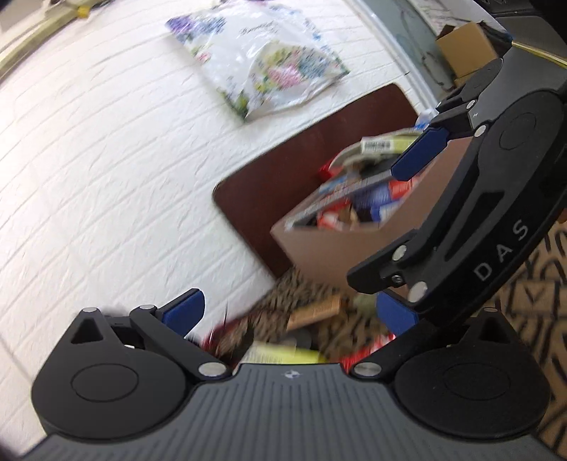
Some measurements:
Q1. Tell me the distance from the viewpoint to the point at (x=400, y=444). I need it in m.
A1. 0.034m.

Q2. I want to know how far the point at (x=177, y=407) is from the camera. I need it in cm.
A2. 4.5cm.

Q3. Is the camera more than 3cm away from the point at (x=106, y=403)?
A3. Yes.

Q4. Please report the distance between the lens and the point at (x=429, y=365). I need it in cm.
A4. 5.6cm.

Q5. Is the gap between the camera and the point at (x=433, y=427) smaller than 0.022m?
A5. No.

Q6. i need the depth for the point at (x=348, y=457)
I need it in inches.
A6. 1.3in.

